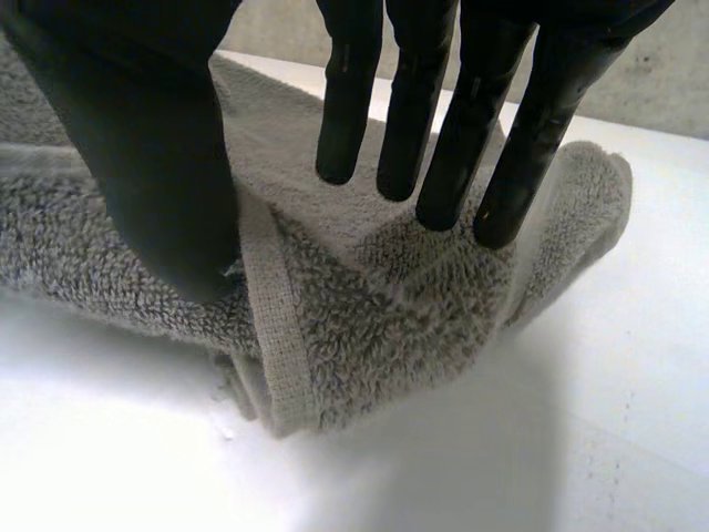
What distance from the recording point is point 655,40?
51.3 cm

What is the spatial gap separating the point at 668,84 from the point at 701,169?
0.126 meters

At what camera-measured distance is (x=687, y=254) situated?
1.201ft

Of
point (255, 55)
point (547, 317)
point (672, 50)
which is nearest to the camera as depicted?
point (547, 317)

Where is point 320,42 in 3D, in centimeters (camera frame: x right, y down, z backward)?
(-5.2, -38.4, -75.9)

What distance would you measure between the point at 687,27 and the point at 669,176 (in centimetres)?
18.8

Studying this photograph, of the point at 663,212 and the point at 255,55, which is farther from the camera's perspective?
the point at 255,55

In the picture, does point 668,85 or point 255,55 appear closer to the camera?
point 668,85

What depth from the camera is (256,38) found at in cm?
83.0

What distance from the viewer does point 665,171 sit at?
1.524 ft

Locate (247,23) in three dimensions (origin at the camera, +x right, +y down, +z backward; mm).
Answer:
(-196, -455, -826)

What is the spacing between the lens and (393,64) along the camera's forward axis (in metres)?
0.700

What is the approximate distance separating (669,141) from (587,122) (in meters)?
0.095

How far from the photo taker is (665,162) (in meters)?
0.480

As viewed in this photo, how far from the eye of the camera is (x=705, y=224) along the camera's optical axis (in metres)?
0.395

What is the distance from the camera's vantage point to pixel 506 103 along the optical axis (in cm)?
61.8

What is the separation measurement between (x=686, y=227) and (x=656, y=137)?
195mm
